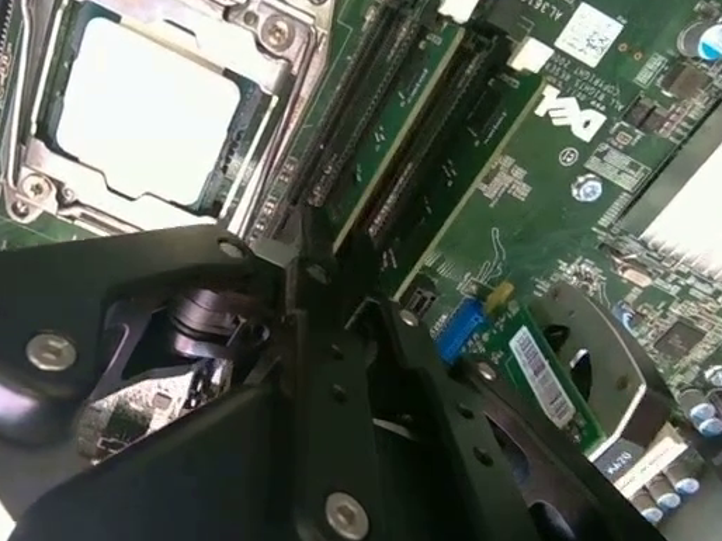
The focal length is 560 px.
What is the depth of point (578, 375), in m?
0.130
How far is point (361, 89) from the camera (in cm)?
14.9
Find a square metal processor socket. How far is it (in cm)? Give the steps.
Position in the image: (148, 113)
Edge pixels: (68, 84), (218, 155)
Apparent size = sqrt((218 - 68)**2 + (155 - 84)**2) = 166 px
Physical size ~ 4.4 cm
Depth = focal length * physical size / apparent size = 560 * 4.4 / 166 = 14.8 cm
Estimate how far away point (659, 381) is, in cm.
11.7
